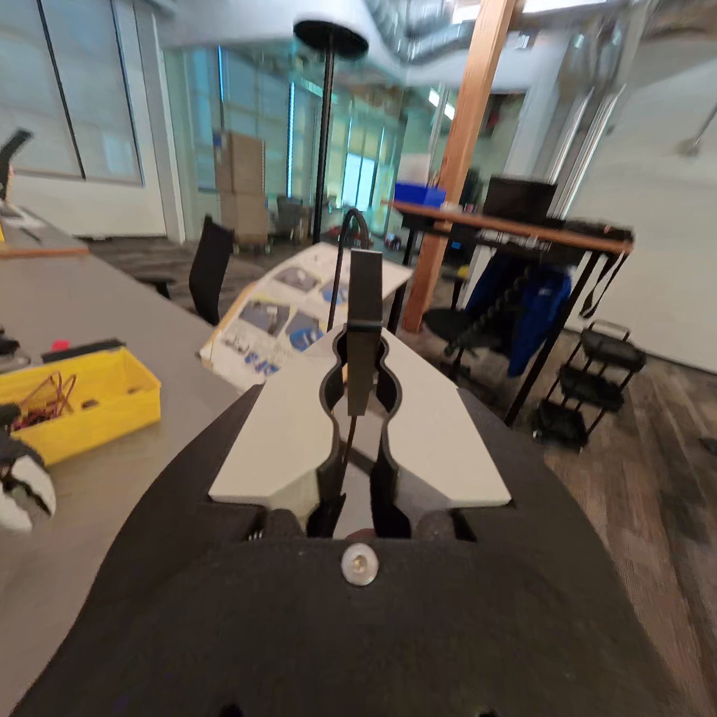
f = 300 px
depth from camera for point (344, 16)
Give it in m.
2.562 m
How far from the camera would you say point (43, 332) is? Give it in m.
0.966 m
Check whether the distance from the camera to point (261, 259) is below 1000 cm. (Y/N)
Y
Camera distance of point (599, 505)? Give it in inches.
61.6 in
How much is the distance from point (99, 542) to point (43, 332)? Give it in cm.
86.5 cm
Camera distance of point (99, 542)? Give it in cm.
47.2 cm
